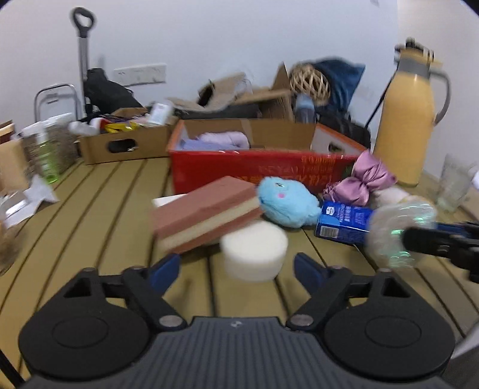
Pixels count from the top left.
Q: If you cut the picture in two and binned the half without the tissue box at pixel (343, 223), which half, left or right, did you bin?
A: left
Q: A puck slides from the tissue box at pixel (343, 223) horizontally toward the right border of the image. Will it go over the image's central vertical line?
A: no
